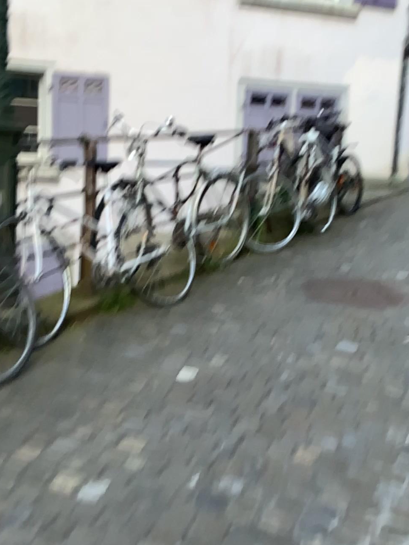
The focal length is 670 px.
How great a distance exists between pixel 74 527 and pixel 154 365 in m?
1.17

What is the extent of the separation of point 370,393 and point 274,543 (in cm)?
113

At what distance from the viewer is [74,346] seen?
3360 mm

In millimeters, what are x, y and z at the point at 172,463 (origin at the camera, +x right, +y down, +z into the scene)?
(-107, 659, 2394)

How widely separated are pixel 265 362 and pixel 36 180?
1.45 metres

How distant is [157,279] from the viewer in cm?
441

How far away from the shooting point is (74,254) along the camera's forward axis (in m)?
3.73

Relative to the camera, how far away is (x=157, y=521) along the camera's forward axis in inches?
82.3

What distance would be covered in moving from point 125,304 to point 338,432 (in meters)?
1.72

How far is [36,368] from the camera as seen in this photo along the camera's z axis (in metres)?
3.09

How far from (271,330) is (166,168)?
1347 mm

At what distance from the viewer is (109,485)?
7.42ft

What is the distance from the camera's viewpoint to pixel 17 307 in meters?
3.35

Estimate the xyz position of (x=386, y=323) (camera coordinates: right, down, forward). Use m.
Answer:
(1.04, 0.29, 3.82)

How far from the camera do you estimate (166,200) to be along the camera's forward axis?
13.9 feet

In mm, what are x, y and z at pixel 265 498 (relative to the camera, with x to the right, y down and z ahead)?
(196, 721, 2206)

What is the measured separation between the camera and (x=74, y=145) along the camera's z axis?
12.8ft
